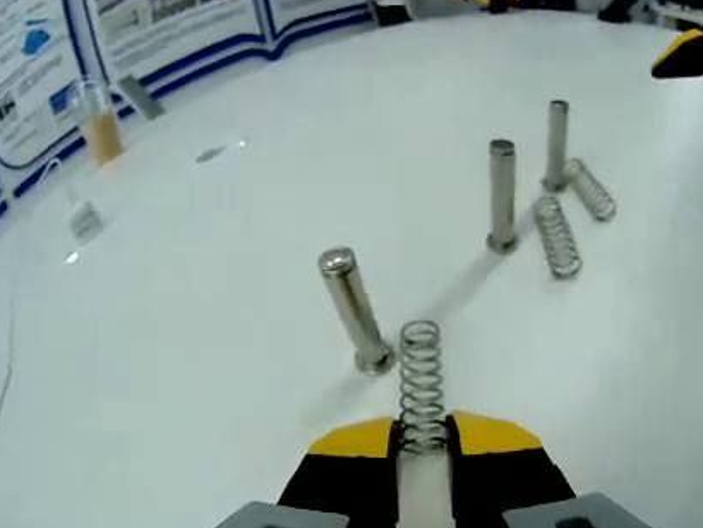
<question>Less than 8 centimetres from the camera: is that where pixel (474,316) is?
A: No B: Yes</question>
<answer>A: No</answer>
<question>What distance separates pixel (474,316) from pixel (492,12)?
A: 66.4 centimetres B: 144.1 centimetres C: 312.9 centimetres</question>
<answer>B: 144.1 centimetres</answer>
<question>From the camera, how far is pixel (492,12)?
A: 108.4 centimetres B: 161.0 centimetres</question>
<answer>A: 108.4 centimetres</answer>
<question>Identify whichever of pixel (422,330) and pixel (222,268) lies farther from the camera.
A: pixel (422,330) B: pixel (222,268)</question>
<answer>B: pixel (222,268)</answer>
<question>What's the depth of pixel (223,33) in this frame?
A: 171.1 centimetres B: 40.7 centimetres C: 83.4 centimetres D: 19.8 centimetres</question>
<answer>A: 171.1 centimetres</answer>
<question>How much farther from the viewer is pixel (513,26) than pixel (624,484)?
A: 68.0 centimetres B: 128.3 centimetres C: 19.1 centimetres D: 36.0 centimetres</question>
<answer>A: 68.0 centimetres</answer>
<question>Using depth, how far is pixel (223,33) from pixel (513,26)?
A: 316.6 centimetres B: 167.4 centimetres</question>
<answer>B: 167.4 centimetres</answer>
